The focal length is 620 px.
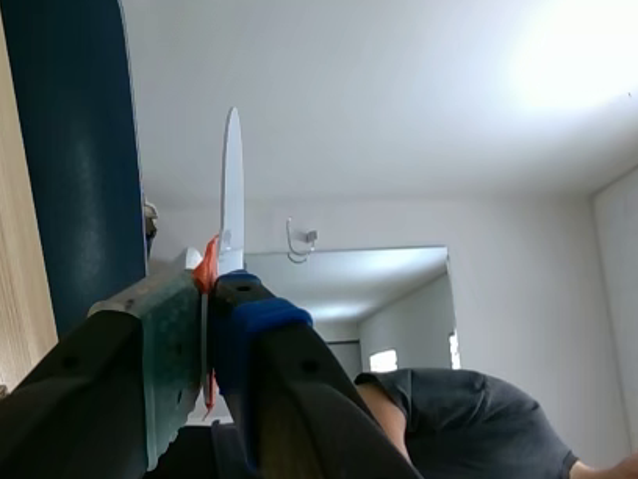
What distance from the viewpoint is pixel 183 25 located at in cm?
140.4

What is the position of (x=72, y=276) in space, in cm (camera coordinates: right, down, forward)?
(-22.9, 3.4, 55.2)

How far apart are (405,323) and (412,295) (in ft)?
0.534

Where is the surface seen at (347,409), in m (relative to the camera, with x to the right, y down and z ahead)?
(0.004, 0.022, 0.080)

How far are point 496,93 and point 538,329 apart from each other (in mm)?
1145

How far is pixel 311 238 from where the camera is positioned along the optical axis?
2.628 metres

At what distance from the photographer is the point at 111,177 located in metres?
0.568

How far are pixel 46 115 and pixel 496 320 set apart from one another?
91.14 inches

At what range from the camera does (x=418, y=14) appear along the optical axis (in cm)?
144.7

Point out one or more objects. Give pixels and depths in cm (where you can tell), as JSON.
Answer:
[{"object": "paddle", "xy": [229, 187]}, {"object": "dark chair", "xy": [61, 110], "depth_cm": 51.4}]

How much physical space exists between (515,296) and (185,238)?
140.1cm

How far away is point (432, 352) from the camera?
2763 mm

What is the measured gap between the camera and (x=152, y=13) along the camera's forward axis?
134.9cm

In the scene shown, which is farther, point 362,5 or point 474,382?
point 362,5

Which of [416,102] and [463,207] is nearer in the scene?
[416,102]

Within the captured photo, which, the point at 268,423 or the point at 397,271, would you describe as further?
the point at 397,271

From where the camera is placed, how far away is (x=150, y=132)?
190.8cm

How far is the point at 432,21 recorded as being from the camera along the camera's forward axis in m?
1.478
